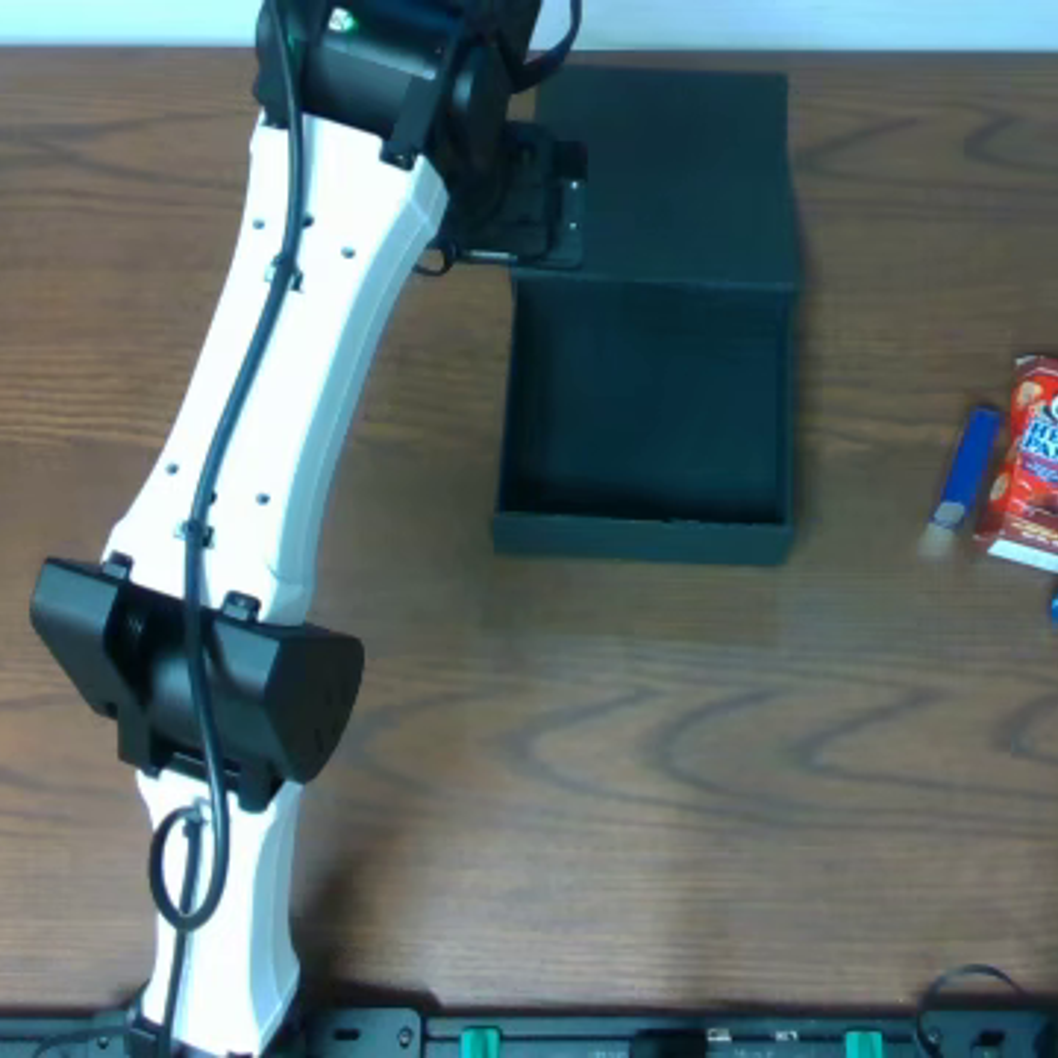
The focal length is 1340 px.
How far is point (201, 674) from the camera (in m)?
0.465
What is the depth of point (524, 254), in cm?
66.6
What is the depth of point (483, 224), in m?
0.661
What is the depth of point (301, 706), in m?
0.507
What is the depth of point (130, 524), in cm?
47.1
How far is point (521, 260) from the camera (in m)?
0.672
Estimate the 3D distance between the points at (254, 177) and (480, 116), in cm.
8.9
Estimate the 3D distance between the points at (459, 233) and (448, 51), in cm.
18.0
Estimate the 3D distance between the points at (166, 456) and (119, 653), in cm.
9.8
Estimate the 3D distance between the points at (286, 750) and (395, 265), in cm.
18.8
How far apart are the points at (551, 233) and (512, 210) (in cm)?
2.9
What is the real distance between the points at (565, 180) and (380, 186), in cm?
22.6
